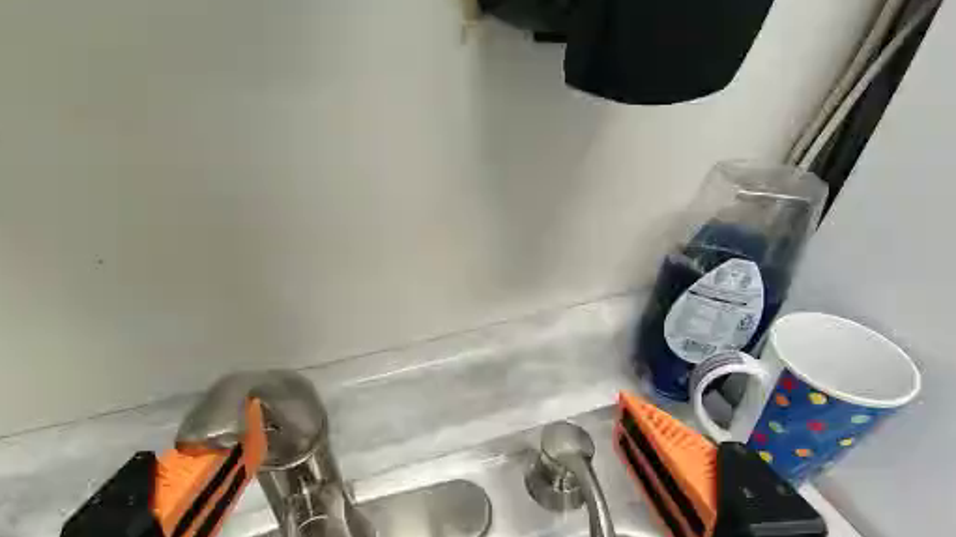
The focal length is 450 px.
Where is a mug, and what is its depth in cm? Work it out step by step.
Pixel: (825, 378)
Edge pixels: (766, 343), (848, 447)
Size in the image = sqrt((848 - 766)**2 + (447 - 343)**2) = 132 px
Actual size ~ 8.7 cm
Distance from the camera = focal length * actual size / size in the image = 450 * 8.7 / 132 = 29.7 cm
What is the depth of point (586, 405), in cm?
45.2
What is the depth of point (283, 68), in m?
0.230
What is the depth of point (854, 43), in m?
0.321
